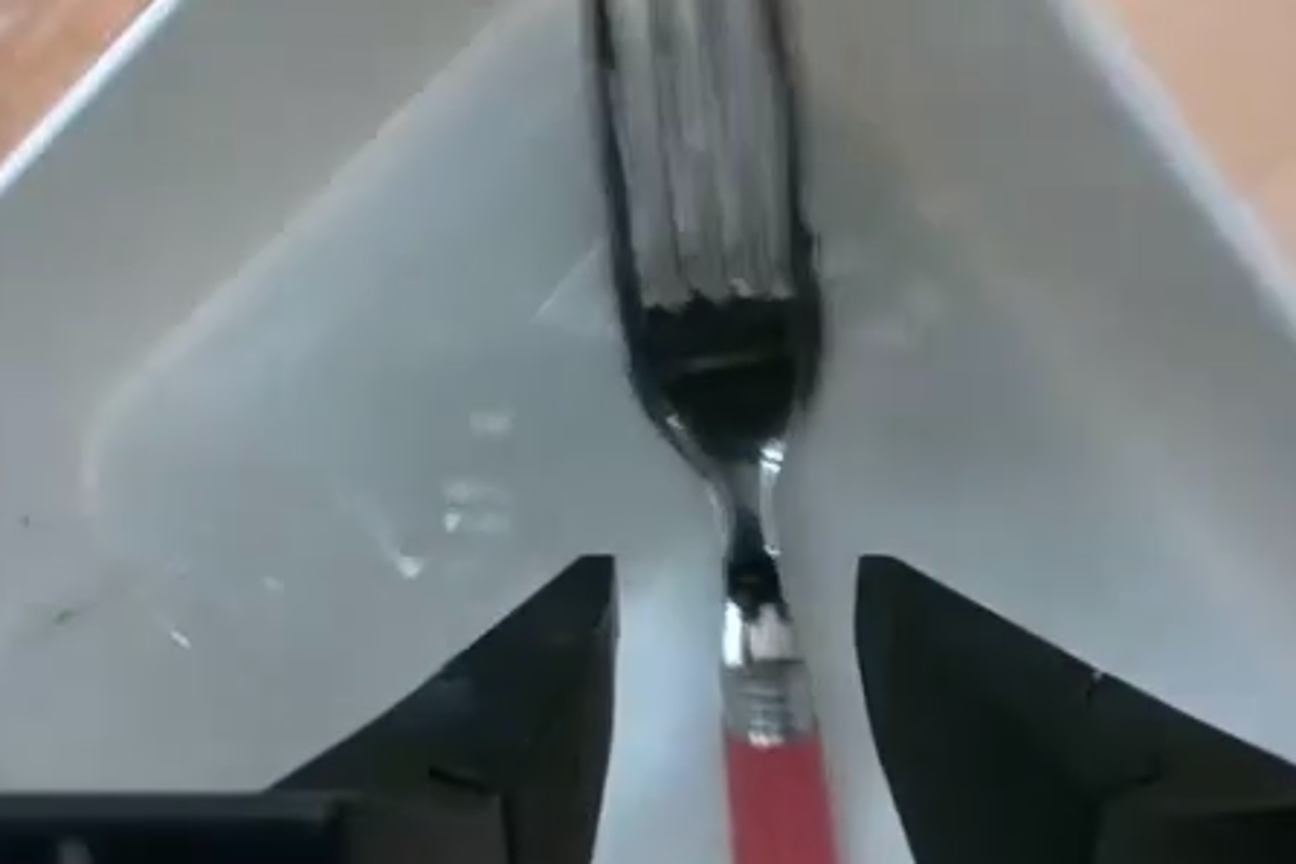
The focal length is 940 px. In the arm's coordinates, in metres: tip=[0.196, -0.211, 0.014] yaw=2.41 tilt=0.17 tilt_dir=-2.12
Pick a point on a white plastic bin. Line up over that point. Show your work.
White plastic bin: pixel (279, 459)
Spot straight below the gripper: (739, 543)
Error right in the picture ~ -0.065 m
Error up in the picture ~ 0.011 m
Picture right, in the arm's axes = (cos(yaw), sin(yaw)) = (cos(2.41), sin(2.41)) = (-0.744, 0.668)
Picture up, in the arm's axes = (-sin(yaw), cos(yaw)) = (-0.668, -0.744)
Move = error right * picture right + error up * picture up = -0.065 * (-0.744, 0.668) + 0.011 * (-0.668, -0.744) = (0.041, -0.052) m
New position = tip + move = (0.196, -0.211) + (0.041, -0.052) = (0.237, -0.263) m
Length of the move = sqrt(0.041**2 + (-0.052)**2) = 0.066 m
Lined up to begin with (within 0.02 m)? 0.066 >= 0.02, so no
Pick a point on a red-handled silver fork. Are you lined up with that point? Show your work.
Red-handled silver fork: pixel (737, 488)
Spot straight below the gripper: (739, 543)
Error right in the picture ~ 0.000 m
Error up in the picture ~ 0.008 m
Picture right, in the arm's axes = (cos(yaw), sin(yaw)) = (cos(2.41), sin(2.41)) = (-0.744, 0.668)
Picture up, in the arm's axes = (-sin(yaw), cos(yaw)) = (-0.668, -0.744)
Move = error right * picture right + error up * picture up = 0.000 * (-0.744, 0.668) + 0.008 * (-0.668, -0.744) = (-0.005, -0.006) m
New position = tip + move = (0.196, -0.211) + (-0.005, -0.006) = (0.191, -0.217) m
Length of the move = sqrt((-0.005)**2 + (-0.006)**2) = 0.008 m
Lined up (within 0.02 m)? 0.008 < 0.02, so yes
